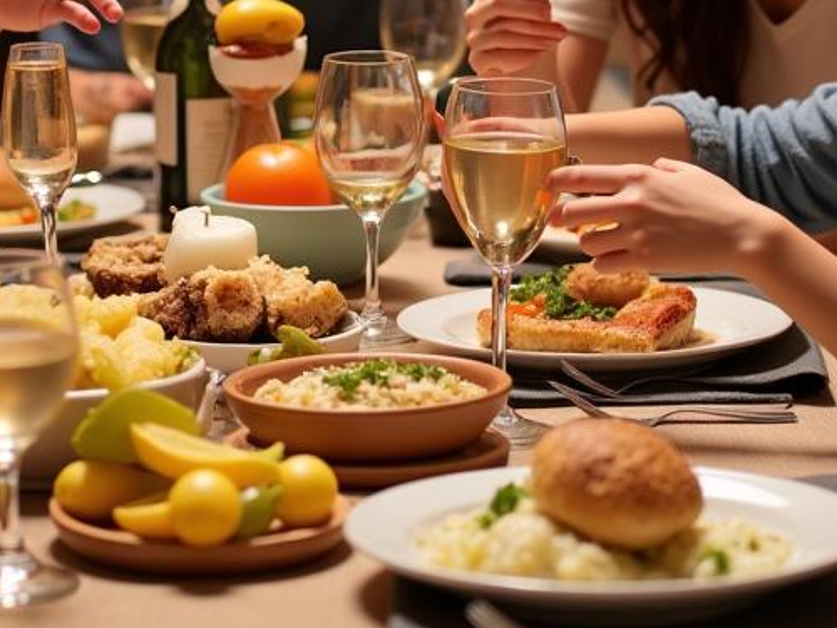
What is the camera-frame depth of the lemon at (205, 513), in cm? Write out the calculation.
Edges: (205, 469), (205, 547)
Real size across the view ≈ 4.4 cm
Apparent size = 547 - 469 = 78 px
Focal length ≈ 2200 px
Distance from the camera = focal length × real size / apparent size = 2200 × 4.4 / 78 = 124.1 cm
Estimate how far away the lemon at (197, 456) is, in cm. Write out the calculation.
Edges: (133, 447), (278, 472)
Real size across the view ≈ 8.7 cm
Apparent size = √((278 - 133)² + (472 - 447)²) = 147 px
Distance from the camera = focal length × real size / apparent size = 2200 × 8.7 / 147 = 130.2 cm
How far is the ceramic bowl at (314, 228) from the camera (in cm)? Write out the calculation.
Edges: (202, 203), (426, 194)
Real size across the view ≈ 20.1 cm
Apparent size = √((426 - 202)² + (203 - 194)²) = 224 px
Distance from the camera = focal length × real size / apparent size = 2200 × 20.1 / 224 = 197.4 cm
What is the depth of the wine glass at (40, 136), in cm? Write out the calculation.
Edges: (49, 43), (49, 256)
Real size across the view ≈ 17.3 cm
Apparent size = 256 - 43 = 213 px
Distance from the camera = focal length × real size / apparent size = 2200 × 17.3 / 213 = 178.7 cm
